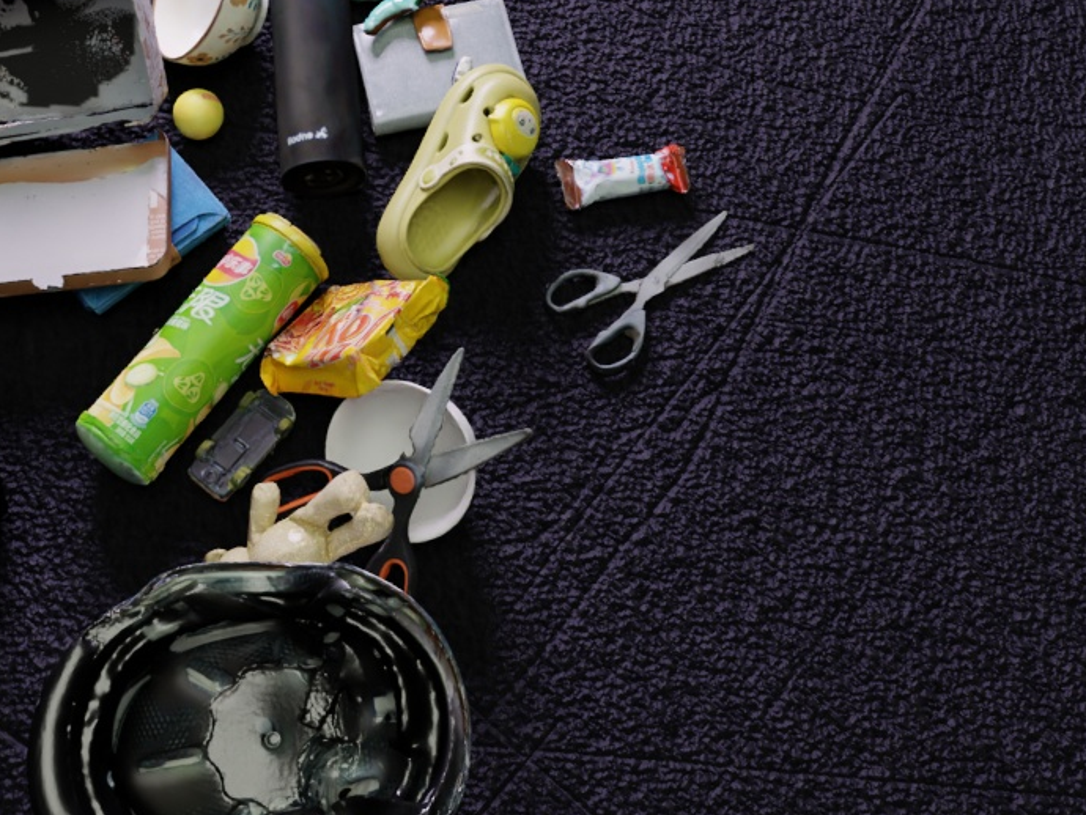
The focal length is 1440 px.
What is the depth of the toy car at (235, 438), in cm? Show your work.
Edges: (281, 396), (202, 489)
Actual size across the line of sight ≈ 9.0 cm
Size in the image = √((281 - 202)² + (489 - 396)²) = 122 px
Depth = focal length × actual size / size in the image = 1440 × 9.0 / 122 = 106.2 cm
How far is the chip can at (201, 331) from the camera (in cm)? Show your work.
Edges: (306, 234), (102, 465)
Actual size across the line of sight ≈ 22.9 cm
Size in the image = √((306 - 102)² + (465 - 234)²) = 308 px
Depth = focal length × actual size / size in the image = 1440 × 22.9 / 308 = 107.1 cm
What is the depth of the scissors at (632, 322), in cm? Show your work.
Edges: (591, 368), (750, 245)
Actual size across the line of sight ≈ 15.6 cm
Size in the image = √((750 - 591)² + (368 - 245)²) = 201 px
Depth = focal length × actual size / size in the image = 1440 × 15.6 / 201 = 111.8 cm
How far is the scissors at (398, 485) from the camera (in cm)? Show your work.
Edges: (531, 429), (400, 590)
Actual size across the line of sight ≈ 14.5 cm
Size in the image = √((531 - 400)² + (590 - 429)²) = 208 px
Depth = focal length × actual size / size in the image = 1440 × 14.5 / 208 = 100.4 cm
